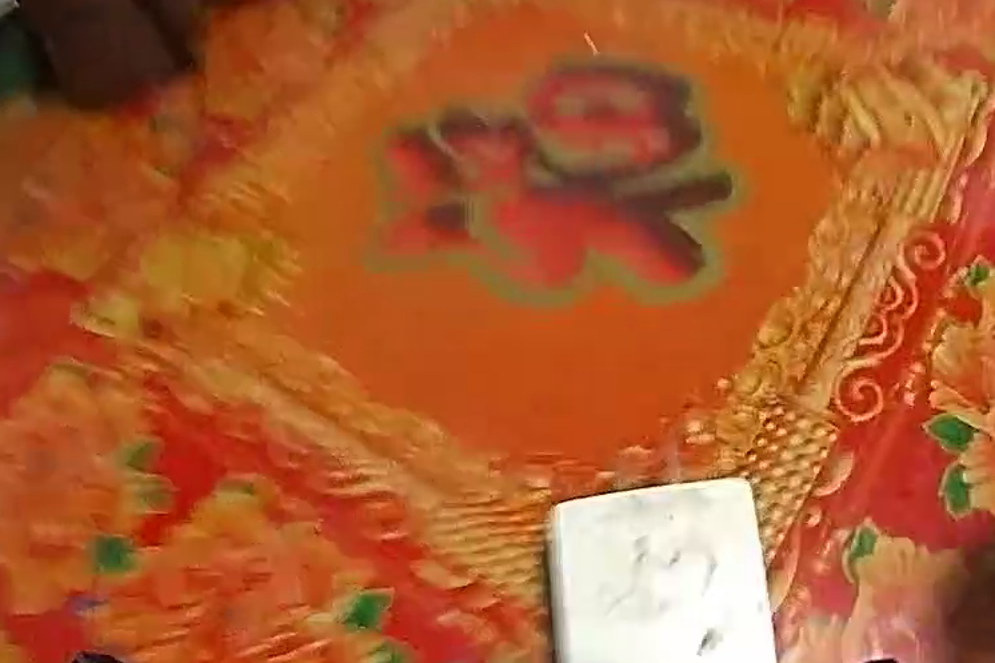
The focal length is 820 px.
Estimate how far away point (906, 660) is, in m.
0.18
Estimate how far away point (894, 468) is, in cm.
21.0
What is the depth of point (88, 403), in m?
0.28
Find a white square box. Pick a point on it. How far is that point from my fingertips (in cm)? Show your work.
Where the fingertips would meet: pixel (486, 634), depth ≈ 13.1 cm
White square box: pixel (660, 584), depth ≈ 18.5 cm
Ahead = object depth - fingertip depth = 18.5 - 13.1 = 5.4 cm
Right of the fingertips ≈ 4.0 cm
Down from the fingertips ≈ 0.3 cm
Distance = sqrt(ahead^2 + right^2 + down^2) = sqrt(5.4^2 + 4.0^2 + 0.3^2) = 6.7 cm
